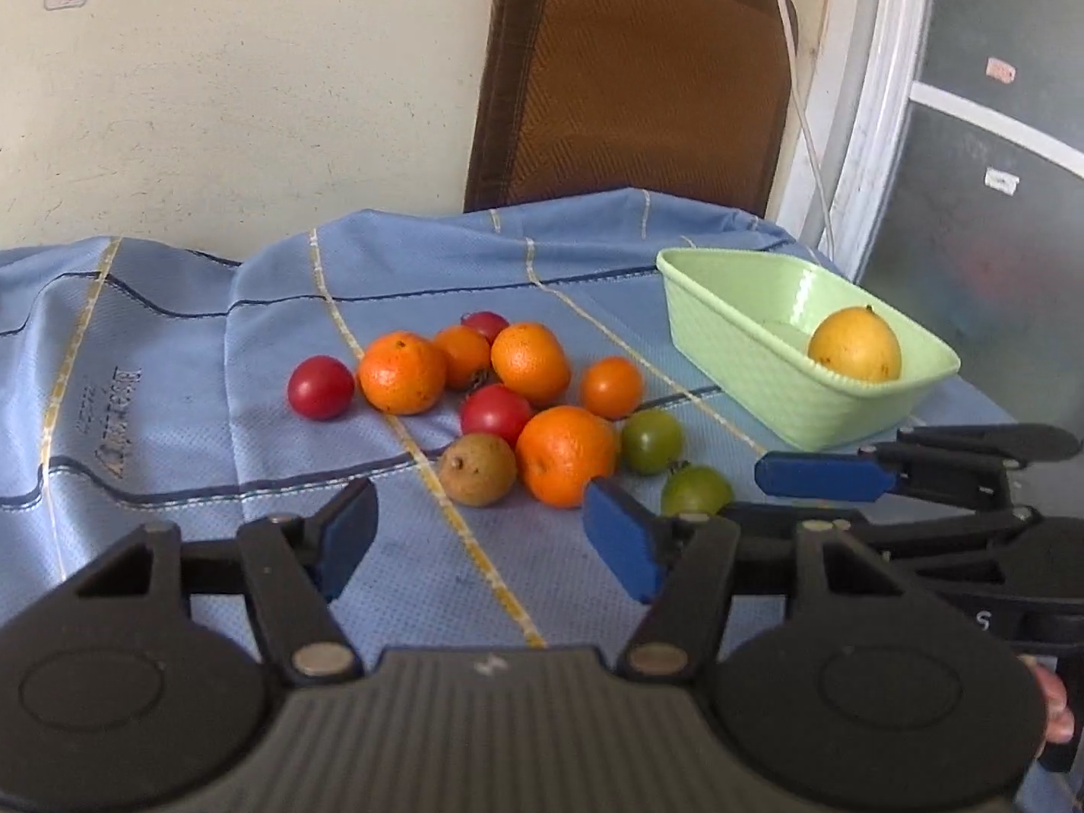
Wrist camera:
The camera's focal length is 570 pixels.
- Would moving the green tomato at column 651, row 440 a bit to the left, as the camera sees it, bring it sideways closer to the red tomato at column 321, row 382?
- yes
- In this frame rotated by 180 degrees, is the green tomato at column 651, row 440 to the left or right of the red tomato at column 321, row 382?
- left
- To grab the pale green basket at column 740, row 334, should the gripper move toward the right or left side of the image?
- right
